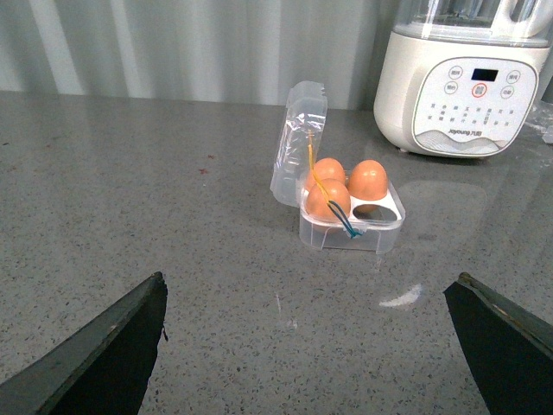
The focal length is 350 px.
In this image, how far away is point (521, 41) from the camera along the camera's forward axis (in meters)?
0.45

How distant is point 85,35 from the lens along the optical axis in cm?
68.8

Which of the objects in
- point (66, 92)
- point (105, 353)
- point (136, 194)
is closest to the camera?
point (105, 353)

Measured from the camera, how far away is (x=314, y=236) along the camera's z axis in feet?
1.08

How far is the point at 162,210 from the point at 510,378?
13.92 inches

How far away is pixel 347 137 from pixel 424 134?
14.7 centimetres

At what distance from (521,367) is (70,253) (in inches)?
13.32

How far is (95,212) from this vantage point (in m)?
0.37

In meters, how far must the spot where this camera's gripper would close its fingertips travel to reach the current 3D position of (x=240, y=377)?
0.15

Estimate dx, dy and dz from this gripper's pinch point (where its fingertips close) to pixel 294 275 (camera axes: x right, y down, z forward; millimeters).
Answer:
(7, 33, 201)

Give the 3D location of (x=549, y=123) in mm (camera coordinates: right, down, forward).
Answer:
(522, -171, 650)

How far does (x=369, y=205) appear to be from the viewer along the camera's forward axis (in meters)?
0.35

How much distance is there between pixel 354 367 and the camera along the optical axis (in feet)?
0.76

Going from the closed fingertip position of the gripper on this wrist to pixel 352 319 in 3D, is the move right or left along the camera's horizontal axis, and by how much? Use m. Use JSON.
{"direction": "right", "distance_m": 0.050}

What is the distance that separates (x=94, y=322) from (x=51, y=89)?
0.86 meters

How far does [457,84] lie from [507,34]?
10.1 centimetres

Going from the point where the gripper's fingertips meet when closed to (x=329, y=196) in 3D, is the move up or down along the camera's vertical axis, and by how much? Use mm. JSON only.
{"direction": "up", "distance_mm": 36}

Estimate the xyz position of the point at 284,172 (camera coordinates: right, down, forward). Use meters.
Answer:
(0.008, -0.037, 0.319)

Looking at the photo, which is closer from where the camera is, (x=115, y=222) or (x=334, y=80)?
(x=115, y=222)

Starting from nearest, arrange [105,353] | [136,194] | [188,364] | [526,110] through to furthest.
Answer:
[105,353] < [188,364] < [136,194] < [526,110]

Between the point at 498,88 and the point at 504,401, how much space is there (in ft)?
1.61

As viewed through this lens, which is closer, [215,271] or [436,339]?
[436,339]

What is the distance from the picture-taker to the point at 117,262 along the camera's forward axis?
30.6cm

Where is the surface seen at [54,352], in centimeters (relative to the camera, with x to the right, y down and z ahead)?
(-4.4, 2.8, 6.7)

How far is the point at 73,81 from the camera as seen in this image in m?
0.74

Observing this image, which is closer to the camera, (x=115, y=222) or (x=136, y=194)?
(x=115, y=222)

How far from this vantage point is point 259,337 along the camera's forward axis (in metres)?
0.25
